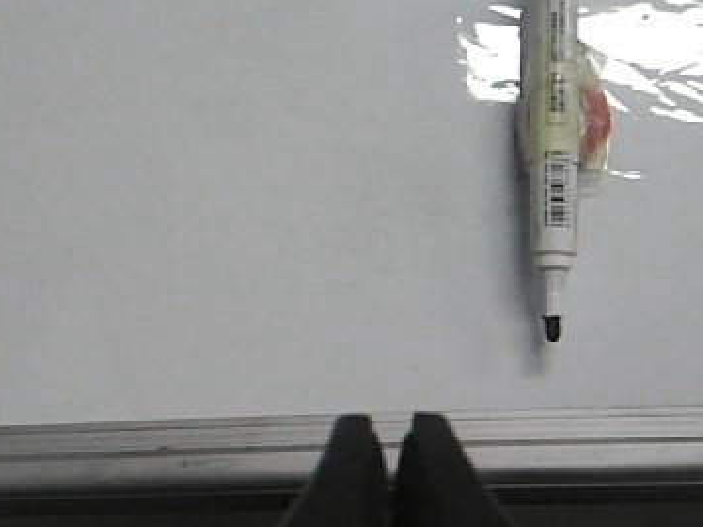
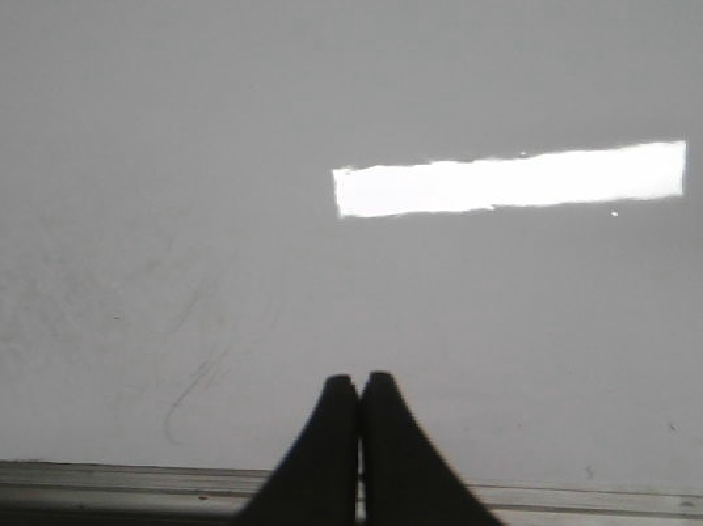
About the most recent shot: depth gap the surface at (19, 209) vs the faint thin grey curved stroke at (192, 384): 0.053 m.
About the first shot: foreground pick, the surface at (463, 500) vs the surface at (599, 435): The surface at (463, 500).
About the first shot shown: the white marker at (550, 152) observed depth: 0.297 m.
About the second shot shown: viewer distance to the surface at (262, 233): 0.322 m.
